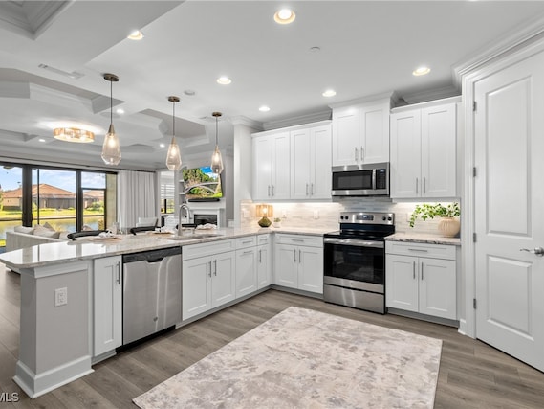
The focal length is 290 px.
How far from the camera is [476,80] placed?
295 centimetres

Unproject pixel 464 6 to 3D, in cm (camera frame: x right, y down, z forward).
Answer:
(139, -143, 218)

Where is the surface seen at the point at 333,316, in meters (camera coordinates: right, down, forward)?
(0.65, 1.20, 3.16)

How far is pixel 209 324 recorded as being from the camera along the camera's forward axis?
128 inches

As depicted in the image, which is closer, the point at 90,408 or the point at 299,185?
the point at 90,408

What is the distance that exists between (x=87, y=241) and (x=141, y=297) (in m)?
0.92

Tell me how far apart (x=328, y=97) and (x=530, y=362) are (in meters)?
3.39

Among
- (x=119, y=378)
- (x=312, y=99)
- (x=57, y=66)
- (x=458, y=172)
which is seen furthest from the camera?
(x=312, y=99)

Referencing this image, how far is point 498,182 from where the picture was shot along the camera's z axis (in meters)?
2.75

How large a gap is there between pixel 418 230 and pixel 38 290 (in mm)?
4175

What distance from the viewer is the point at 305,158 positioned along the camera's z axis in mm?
4564

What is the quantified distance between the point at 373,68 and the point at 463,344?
9.46 feet

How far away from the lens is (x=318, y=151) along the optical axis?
4.44 metres

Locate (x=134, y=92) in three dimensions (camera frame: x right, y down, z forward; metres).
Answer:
(-1.73, -1.40, 3.57)

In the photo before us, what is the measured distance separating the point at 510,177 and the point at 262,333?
2.60 meters

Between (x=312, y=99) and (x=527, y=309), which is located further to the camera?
(x=312, y=99)

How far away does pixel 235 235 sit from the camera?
12.4 feet

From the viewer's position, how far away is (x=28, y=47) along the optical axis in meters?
2.32

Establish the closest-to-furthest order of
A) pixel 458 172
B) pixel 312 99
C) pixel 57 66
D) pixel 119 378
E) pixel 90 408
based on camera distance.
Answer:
pixel 90 408 → pixel 119 378 → pixel 57 66 → pixel 458 172 → pixel 312 99

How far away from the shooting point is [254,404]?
5.74ft

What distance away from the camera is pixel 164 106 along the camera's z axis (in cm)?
416

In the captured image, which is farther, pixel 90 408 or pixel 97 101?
pixel 97 101

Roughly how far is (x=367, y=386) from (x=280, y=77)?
3.01 metres
